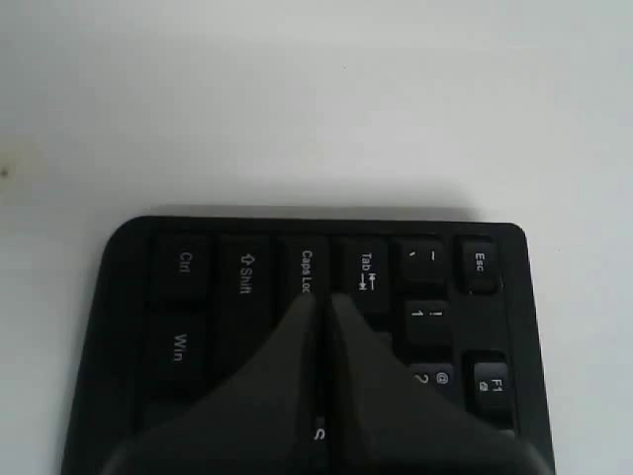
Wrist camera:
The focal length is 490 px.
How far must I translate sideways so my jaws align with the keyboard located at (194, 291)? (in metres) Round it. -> Left by 0.04 m
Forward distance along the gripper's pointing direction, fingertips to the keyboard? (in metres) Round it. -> 0.03 m
